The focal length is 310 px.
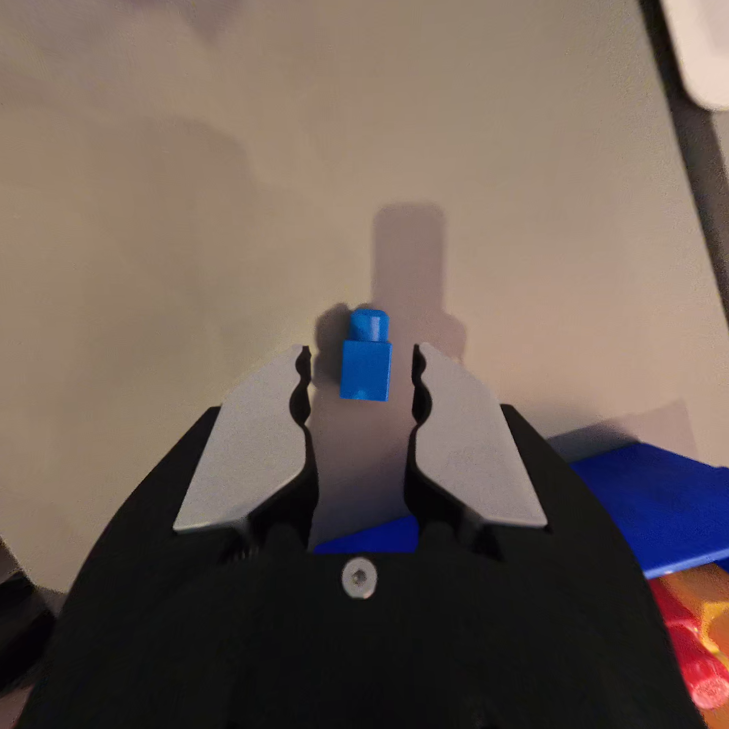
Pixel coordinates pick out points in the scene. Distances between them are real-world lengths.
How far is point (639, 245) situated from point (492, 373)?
5.07 inches

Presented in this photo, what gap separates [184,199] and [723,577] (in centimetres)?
40.5

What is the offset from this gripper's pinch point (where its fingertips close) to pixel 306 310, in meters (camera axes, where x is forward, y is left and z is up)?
(0.075, 0.040, 0.032)

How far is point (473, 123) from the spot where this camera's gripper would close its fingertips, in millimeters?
175

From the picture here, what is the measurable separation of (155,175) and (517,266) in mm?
256

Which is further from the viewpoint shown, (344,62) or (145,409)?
(145,409)

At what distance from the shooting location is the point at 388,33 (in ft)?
0.632

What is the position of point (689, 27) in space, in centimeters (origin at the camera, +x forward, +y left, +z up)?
(18.4, -19.6, 20.3)

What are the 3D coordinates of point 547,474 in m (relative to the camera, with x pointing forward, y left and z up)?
(0.072, -0.043, -0.026)

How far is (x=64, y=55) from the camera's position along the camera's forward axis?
19.9 centimetres

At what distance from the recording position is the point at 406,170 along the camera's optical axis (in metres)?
0.205

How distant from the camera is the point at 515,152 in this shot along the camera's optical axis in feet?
0.660

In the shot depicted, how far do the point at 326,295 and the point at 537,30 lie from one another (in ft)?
0.689

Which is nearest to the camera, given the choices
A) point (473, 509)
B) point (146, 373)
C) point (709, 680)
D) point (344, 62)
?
point (473, 509)

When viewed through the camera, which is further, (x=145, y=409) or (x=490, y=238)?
(x=145, y=409)

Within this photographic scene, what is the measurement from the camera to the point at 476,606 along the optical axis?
0.047 metres

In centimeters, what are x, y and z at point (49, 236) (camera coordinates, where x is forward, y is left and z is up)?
(21.6, 22.2, 9.0)

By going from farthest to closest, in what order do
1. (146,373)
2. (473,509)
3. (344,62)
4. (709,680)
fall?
(146,373)
(344,62)
(709,680)
(473,509)

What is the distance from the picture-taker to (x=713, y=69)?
0.615 feet

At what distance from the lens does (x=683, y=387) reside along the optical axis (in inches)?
8.74

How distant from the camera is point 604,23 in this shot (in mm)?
189

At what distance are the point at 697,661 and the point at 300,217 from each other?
0.326 meters

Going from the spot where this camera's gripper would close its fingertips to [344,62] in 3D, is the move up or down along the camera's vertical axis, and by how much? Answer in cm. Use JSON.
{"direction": "up", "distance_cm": 18.7}

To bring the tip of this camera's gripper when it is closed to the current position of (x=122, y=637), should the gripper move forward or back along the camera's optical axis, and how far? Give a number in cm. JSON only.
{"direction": "back", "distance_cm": 9.9}

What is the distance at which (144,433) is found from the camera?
0.777 ft

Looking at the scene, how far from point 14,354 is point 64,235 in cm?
9.8

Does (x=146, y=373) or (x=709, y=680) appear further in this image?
(x=146, y=373)
